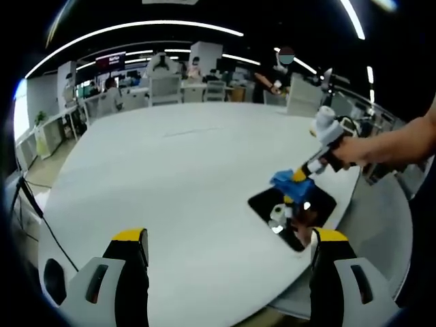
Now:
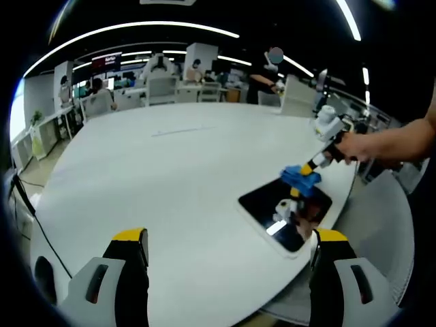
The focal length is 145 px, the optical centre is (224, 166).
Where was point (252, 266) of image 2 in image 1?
[259, 264]
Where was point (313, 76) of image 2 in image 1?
[315, 73]
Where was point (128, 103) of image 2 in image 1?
[133, 102]
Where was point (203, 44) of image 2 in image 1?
[207, 43]
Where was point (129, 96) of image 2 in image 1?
[134, 95]
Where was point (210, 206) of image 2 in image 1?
[220, 207]
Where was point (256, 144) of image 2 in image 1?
[262, 145]
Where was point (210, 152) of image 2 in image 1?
[218, 153]
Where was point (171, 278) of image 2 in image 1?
[183, 277]
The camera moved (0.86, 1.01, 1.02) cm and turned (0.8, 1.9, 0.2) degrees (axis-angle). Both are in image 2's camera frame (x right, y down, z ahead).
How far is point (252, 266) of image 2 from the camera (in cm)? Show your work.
In image 1: (259, 264)
Lens distortion: too large to triangulate
Depth ≈ 17.9 cm
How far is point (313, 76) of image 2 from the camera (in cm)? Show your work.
In image 1: (315, 73)
Lens distortion: too large to triangulate
Depth ≈ 371.7 cm
